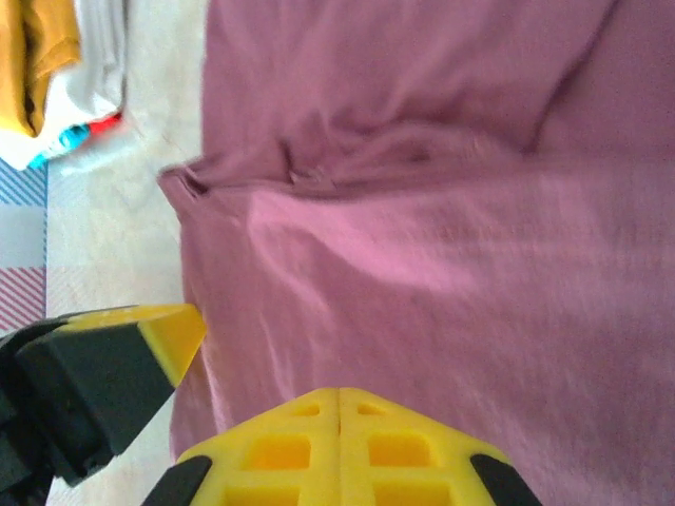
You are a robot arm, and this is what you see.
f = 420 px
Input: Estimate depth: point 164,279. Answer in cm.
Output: 29.7 cm.
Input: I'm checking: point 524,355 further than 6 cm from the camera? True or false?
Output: True
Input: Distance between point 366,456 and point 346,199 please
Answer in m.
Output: I get 0.106 m.
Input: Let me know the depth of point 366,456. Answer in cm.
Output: About 6.4 cm from the camera.
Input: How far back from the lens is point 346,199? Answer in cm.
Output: Its depth is about 15.7 cm.
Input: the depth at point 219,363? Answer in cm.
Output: 22.4 cm from the camera.
